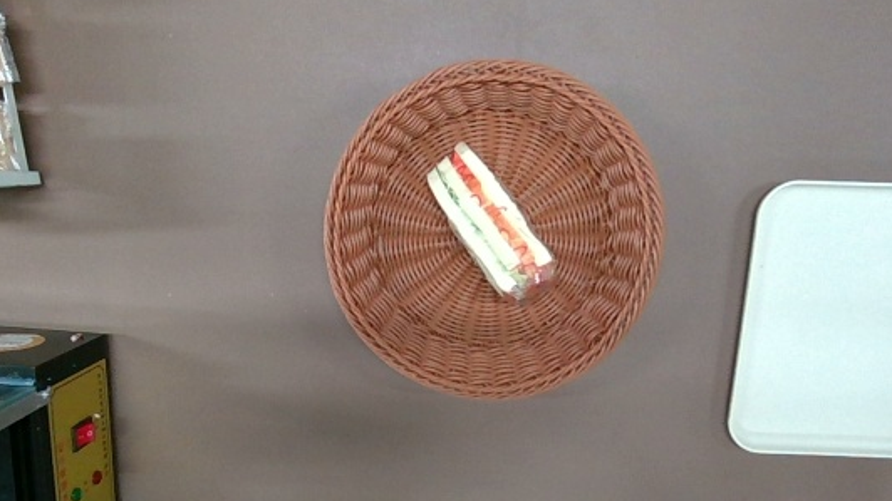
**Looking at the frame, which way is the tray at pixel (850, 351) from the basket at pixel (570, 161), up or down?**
down

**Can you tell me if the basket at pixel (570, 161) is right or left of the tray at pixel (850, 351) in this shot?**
left

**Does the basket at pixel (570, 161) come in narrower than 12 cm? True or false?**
false

